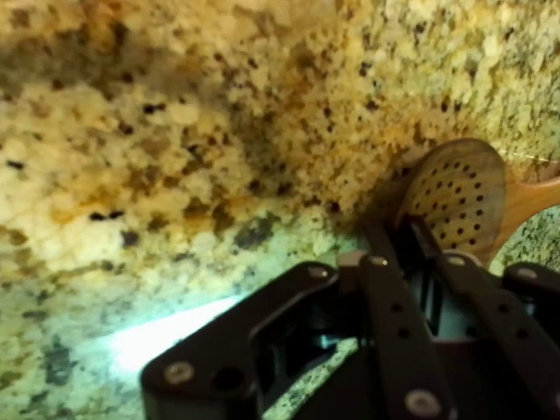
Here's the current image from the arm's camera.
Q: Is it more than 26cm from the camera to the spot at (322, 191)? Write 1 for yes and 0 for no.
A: 0
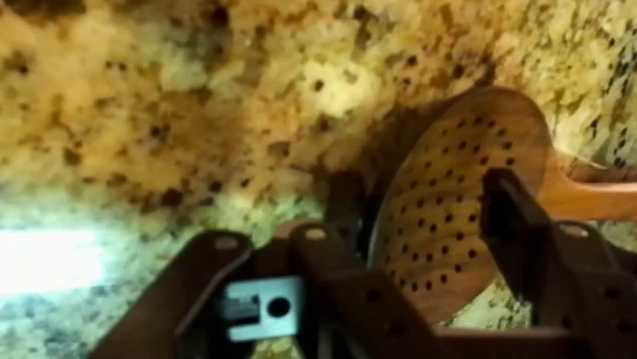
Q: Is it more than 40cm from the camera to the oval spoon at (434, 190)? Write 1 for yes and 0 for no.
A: 0
